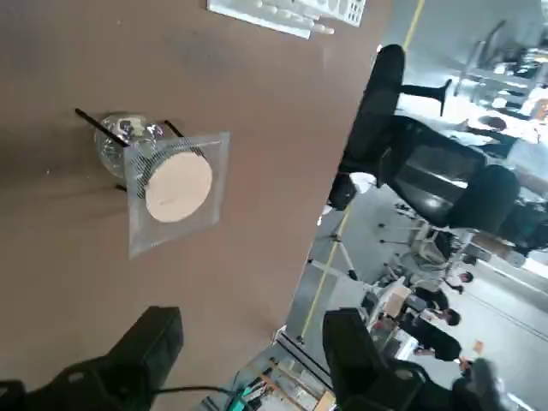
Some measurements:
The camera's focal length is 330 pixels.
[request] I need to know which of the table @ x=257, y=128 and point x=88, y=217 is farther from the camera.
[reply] Of the table @ x=257, y=128 and point x=88, y=217, the camera is farther from the table @ x=257, y=128.
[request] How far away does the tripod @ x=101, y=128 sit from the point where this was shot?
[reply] The tripod @ x=101, y=128 is at a depth of 13.9 inches.
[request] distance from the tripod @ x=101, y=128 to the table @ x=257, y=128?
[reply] In the real scene, the tripod @ x=101, y=128 and the table @ x=257, y=128 are separated by 11.6 inches, point to point.
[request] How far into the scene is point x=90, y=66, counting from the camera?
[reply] Along the camera's viewing axis, point x=90, y=66 is 14.1 inches out.
